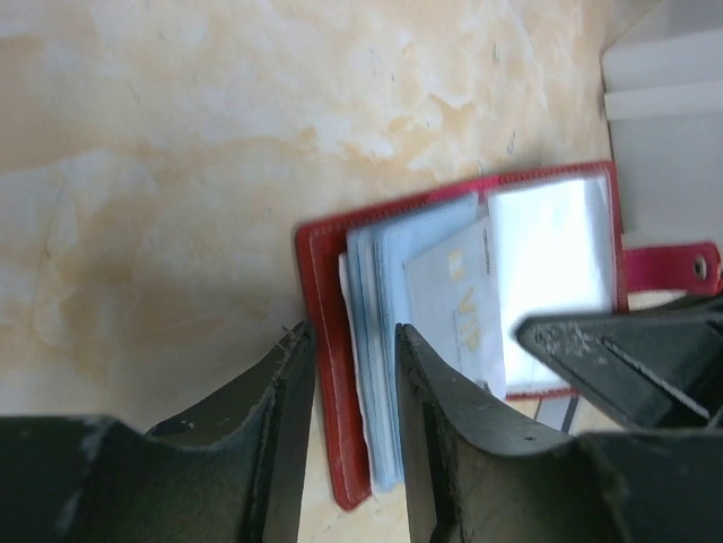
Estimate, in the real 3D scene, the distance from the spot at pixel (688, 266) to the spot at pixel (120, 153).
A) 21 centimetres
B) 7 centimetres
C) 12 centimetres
A
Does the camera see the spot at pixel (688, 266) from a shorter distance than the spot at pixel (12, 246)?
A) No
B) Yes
A
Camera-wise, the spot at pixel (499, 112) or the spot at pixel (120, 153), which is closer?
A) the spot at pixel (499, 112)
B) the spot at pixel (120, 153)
B
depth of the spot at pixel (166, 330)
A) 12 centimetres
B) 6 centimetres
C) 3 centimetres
A
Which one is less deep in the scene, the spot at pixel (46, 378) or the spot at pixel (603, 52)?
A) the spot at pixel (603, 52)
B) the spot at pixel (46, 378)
B
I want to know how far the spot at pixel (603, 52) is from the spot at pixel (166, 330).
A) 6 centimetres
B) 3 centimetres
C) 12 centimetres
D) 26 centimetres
D
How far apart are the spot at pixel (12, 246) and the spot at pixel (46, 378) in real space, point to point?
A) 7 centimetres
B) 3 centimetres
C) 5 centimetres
B
